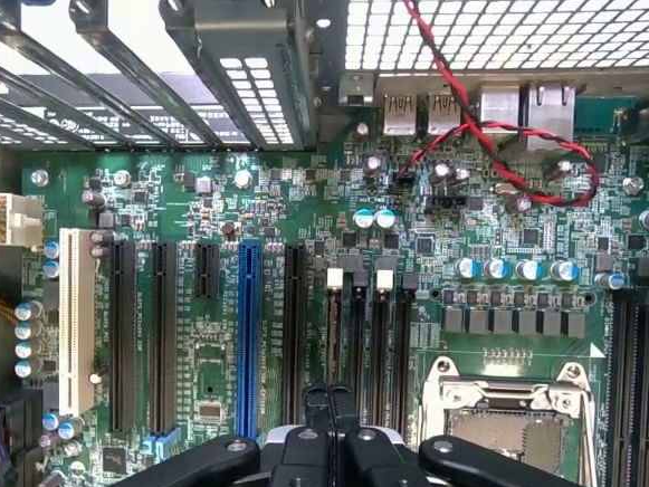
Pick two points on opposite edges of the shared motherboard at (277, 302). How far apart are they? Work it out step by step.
Actual span: about 26.9 cm
Endpoints: (24, 308), (626, 295)
Span in pixels = sqrt((626 - 24)^2 + (308 - 295)^2) = 602 px
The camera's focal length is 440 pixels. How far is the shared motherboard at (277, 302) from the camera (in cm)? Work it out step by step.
Depth = focal length * actual span / span in pixels = 440 * 26.9 / 602 = 19.7 cm
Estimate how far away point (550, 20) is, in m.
0.122
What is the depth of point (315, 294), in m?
0.202
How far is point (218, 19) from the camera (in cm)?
9.1
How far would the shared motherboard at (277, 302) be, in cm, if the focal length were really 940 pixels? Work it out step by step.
Depth = focal length * actual span / span in pixels = 940 * 26.9 / 602 = 42.0 cm
